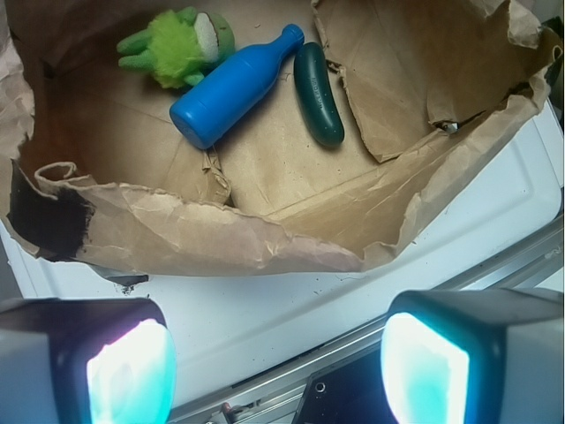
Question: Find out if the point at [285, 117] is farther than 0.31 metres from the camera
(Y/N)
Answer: N

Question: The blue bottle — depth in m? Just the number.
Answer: 0.176

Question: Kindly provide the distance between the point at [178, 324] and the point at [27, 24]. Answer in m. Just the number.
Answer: 0.210

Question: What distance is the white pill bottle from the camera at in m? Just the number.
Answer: no white pill bottle in this image

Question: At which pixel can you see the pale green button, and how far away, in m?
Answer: no pale green button in this image

